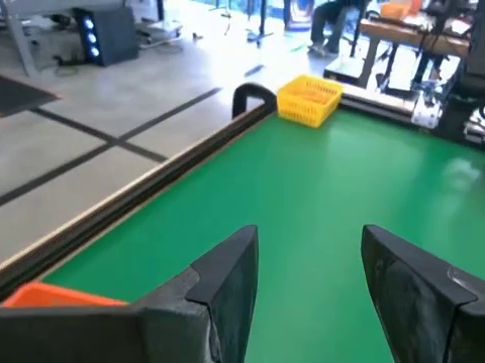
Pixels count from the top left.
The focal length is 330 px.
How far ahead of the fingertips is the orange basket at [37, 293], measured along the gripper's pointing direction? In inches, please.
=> around 4.5 in
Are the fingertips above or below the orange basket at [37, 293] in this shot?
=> above
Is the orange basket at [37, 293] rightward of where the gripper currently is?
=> no
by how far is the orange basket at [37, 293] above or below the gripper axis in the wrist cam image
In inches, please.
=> 4.4 in down
